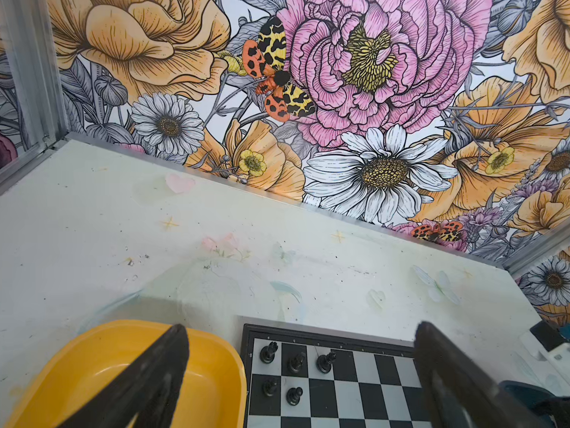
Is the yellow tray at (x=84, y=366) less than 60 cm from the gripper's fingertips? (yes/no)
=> yes
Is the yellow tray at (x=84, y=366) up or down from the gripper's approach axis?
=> down
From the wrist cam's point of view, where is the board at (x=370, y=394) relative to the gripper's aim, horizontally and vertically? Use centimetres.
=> right 9.0 and down 27.4
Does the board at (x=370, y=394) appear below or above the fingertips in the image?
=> below
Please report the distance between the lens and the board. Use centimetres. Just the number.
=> 32.6
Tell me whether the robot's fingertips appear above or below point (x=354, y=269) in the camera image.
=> below
